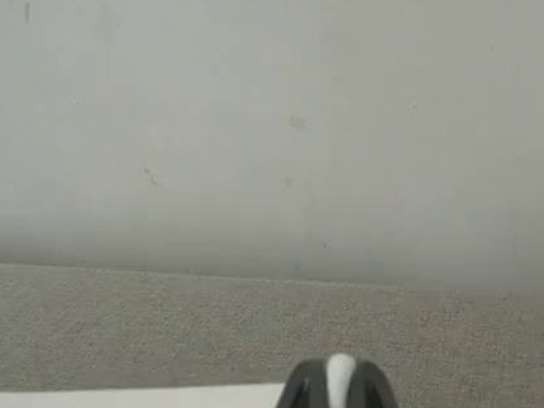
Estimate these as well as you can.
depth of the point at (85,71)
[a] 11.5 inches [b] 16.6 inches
b

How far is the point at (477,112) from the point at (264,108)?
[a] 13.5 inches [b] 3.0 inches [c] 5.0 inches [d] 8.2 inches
c

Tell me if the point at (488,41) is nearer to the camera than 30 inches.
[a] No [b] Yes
b

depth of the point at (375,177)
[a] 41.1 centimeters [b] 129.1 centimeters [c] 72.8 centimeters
a

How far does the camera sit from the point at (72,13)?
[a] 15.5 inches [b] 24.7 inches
a

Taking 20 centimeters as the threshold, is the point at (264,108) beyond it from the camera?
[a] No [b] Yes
b

